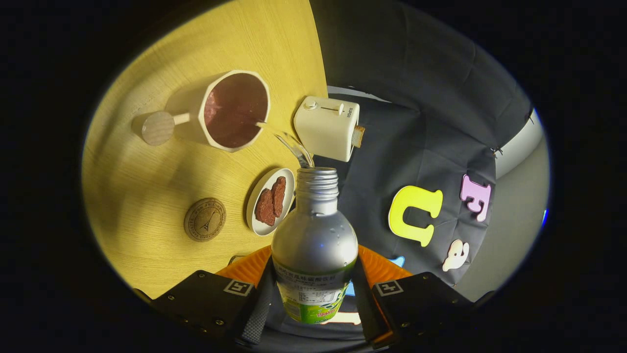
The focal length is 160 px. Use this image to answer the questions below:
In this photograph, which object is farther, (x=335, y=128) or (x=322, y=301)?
(x=335, y=128)

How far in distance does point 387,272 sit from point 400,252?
0.713 m

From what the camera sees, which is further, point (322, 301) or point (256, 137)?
point (256, 137)

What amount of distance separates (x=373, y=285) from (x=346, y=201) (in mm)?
639

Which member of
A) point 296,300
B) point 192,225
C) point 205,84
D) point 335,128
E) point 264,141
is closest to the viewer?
point 205,84

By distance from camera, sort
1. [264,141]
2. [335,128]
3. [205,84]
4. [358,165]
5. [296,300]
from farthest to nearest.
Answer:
[358,165] → [335,128] → [264,141] → [296,300] → [205,84]

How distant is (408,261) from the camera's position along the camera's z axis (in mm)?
606

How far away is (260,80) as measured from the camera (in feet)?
0.374

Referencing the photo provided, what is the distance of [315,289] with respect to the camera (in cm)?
8.8

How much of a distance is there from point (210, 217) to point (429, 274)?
0.307m

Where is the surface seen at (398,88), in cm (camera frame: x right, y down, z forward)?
(45.6, -60.7, 66.3)

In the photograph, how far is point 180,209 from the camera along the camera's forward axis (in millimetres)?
173

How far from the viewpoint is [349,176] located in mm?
726

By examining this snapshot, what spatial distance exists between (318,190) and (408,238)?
29.66 inches

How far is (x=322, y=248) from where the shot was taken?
87 millimetres

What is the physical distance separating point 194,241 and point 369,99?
43.07 inches

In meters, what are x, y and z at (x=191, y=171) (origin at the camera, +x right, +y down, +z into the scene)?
(-0.184, -0.019, 0.181)

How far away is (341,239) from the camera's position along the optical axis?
0.093 meters

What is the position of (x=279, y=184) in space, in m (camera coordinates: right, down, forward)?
(-0.097, 0.003, 0.411)

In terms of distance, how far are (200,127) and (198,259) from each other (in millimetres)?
287

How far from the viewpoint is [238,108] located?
14.8 centimetres

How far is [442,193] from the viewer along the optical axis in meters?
0.664

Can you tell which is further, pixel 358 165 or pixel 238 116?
pixel 358 165
